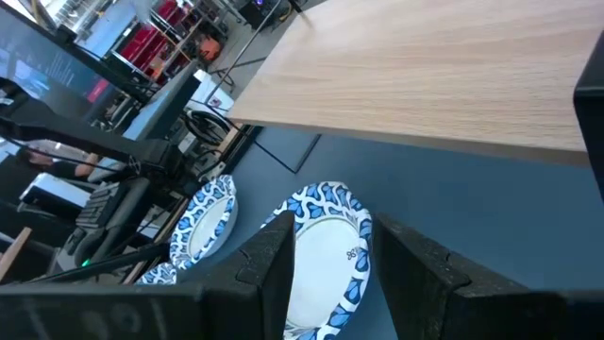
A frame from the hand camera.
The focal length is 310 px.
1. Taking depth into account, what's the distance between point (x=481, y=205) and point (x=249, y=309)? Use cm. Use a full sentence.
Measured point to point, point (x=481, y=205) and point (x=249, y=309) are 28.4 cm apart.
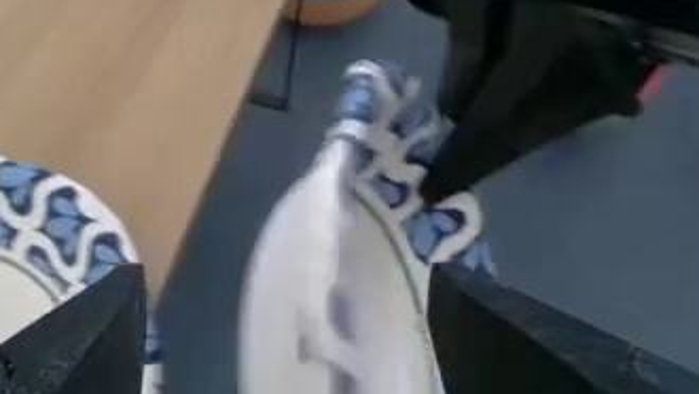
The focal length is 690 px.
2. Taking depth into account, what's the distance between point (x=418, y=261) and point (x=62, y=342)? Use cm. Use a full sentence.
Measured point to point, point (x=418, y=261) and point (x=62, y=342) are 21.0 cm apart.
